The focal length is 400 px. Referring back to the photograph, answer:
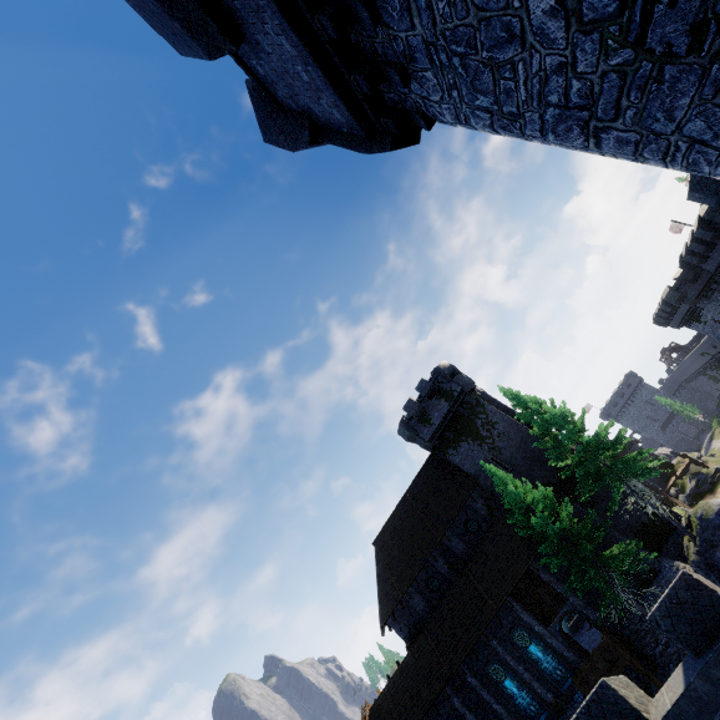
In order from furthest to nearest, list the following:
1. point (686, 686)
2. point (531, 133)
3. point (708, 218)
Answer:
1. point (708, 218)
2. point (686, 686)
3. point (531, 133)

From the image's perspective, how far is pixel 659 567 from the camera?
25084 millimetres

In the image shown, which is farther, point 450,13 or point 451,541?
point 451,541

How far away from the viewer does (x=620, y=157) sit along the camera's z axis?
5321 millimetres

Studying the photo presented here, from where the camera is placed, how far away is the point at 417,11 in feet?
15.4

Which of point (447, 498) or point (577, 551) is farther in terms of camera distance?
point (447, 498)

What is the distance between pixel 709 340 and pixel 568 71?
255ft

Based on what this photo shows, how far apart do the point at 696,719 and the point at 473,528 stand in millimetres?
26471

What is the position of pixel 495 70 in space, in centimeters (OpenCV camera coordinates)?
(166, -355, 491)

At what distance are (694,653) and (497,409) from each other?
87.2 feet

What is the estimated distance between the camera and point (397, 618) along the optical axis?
34.7m

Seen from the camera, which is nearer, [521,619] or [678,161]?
[678,161]

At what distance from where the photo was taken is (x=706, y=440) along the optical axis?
77.0 m

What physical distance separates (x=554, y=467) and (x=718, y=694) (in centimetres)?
2491

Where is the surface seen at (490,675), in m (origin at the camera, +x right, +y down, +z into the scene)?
(8.97, 21.83, 28.14)

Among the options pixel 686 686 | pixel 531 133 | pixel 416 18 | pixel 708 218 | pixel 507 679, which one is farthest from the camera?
pixel 708 218

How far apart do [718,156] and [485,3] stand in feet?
9.70

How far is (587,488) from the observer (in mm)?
25722

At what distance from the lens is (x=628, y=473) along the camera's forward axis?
78.6 ft

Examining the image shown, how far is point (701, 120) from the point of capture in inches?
160

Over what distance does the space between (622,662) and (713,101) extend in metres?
28.8

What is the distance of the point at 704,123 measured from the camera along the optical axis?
13.4 ft

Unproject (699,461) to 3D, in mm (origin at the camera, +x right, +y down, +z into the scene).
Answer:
(48165, 14435, 58513)
